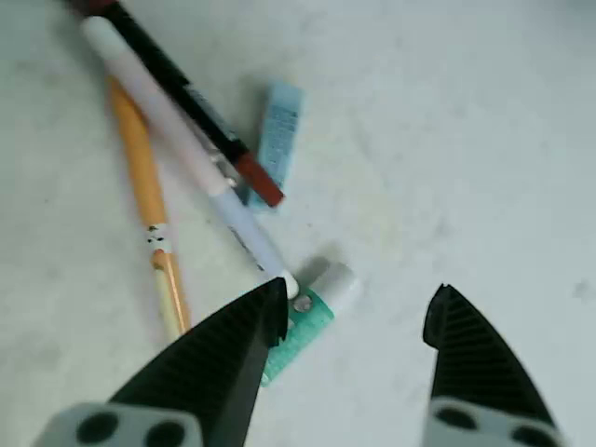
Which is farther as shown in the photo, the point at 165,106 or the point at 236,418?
the point at 165,106

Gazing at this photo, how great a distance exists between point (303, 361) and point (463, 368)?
0.137 meters

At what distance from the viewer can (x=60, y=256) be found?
0.172m

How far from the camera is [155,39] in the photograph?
0.586 feet

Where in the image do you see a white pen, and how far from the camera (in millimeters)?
[171, 135], 173 millimeters

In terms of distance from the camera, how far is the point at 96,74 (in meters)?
0.171

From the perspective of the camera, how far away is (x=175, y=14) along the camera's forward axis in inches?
7.12

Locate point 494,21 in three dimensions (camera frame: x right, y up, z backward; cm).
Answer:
(10.9, 11.8, -24.6)

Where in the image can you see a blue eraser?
(277,131)

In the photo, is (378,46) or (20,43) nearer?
(20,43)

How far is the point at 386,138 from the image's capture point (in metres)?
0.225

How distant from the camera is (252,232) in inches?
7.54

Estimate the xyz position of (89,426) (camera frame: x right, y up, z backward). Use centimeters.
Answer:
(-3.7, -3.5, -7.2)

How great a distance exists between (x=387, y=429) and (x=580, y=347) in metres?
0.159

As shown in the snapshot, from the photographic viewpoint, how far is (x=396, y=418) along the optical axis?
242 mm

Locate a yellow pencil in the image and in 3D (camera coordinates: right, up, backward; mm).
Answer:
(148,219), at (-67, 2, -177)

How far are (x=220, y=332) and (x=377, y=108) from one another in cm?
15.8

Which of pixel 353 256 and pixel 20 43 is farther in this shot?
pixel 353 256

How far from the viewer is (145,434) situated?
0.072m

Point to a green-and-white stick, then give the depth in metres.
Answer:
(312, 307), 0.200 metres

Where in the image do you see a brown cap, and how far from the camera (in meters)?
(259,180), 0.181 meters
